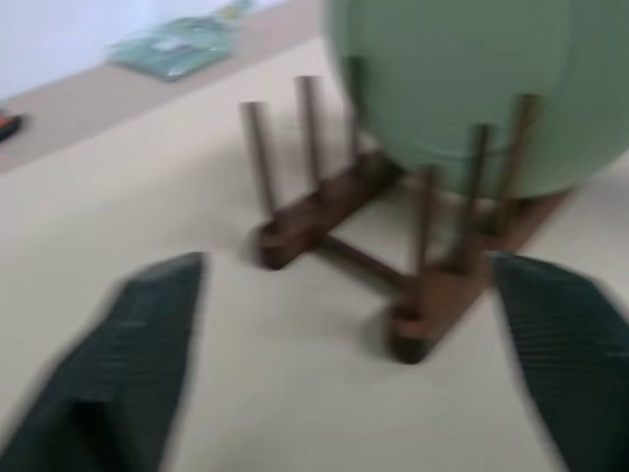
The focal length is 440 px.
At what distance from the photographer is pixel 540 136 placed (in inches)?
7.99

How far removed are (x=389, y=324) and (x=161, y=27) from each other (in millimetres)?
556

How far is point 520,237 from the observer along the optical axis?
0.779 feet

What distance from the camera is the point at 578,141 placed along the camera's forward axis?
0.199 metres

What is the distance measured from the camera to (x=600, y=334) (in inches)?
2.66

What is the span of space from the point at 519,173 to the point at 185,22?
51.3cm

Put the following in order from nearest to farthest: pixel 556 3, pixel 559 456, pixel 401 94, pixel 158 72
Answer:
pixel 559 456 < pixel 556 3 < pixel 401 94 < pixel 158 72

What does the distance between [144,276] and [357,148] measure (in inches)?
8.35

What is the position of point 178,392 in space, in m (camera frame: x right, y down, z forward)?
(-0.026, 0.030, 0.083)

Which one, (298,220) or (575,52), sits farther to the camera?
(298,220)

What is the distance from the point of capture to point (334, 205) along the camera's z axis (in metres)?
0.265

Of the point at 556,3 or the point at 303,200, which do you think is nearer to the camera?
the point at 556,3

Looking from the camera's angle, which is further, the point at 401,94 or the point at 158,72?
the point at 158,72

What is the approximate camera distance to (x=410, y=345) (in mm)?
191

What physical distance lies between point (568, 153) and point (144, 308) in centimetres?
20.4

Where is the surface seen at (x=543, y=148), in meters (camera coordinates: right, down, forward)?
(0.108, -0.041, 0.206)

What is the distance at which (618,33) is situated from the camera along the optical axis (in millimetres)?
169

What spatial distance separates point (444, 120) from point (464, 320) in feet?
0.337

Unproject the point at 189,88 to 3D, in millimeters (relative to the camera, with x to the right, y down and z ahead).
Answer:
(-136, -161, 474)

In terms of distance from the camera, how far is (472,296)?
21.5 cm

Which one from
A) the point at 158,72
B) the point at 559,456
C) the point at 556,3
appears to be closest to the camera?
the point at 559,456

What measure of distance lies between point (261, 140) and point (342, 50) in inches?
3.26

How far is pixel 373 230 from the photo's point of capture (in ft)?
0.888
